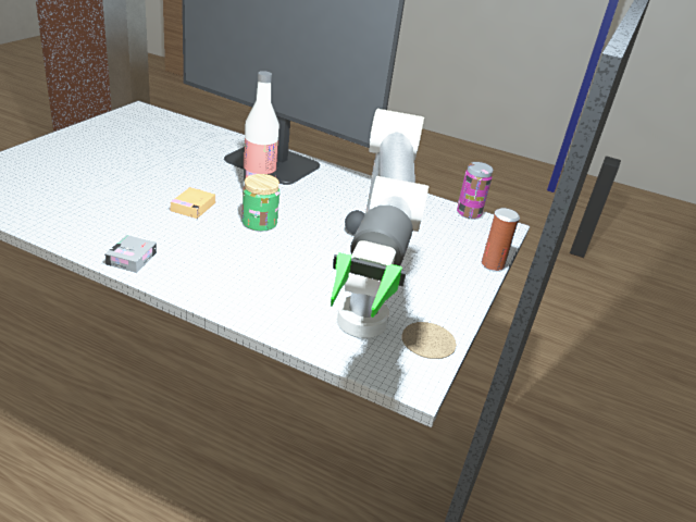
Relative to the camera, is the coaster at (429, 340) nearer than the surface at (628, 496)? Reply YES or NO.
YES.
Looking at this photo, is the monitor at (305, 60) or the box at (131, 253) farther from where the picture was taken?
The monitor is more distant.
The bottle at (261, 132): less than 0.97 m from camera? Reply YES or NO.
NO.
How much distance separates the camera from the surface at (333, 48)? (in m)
1.5 m or so.
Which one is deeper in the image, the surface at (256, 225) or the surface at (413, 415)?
The surface at (256, 225) is the farther one.
